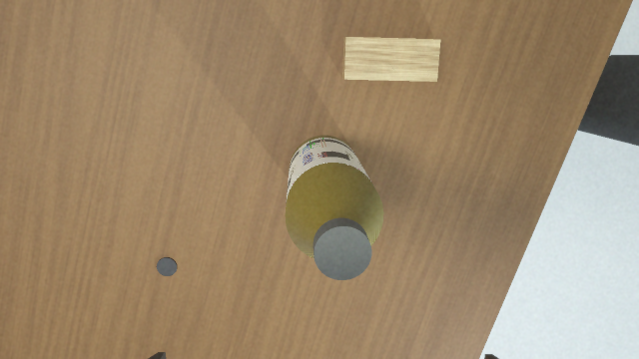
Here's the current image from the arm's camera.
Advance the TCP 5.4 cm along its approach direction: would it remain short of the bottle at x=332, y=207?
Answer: yes
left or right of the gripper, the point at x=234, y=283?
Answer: left
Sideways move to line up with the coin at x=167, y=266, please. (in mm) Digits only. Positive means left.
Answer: 148
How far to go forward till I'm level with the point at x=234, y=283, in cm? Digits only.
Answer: 27.1
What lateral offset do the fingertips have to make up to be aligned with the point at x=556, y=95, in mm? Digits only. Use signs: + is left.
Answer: -206
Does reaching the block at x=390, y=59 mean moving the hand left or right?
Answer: right
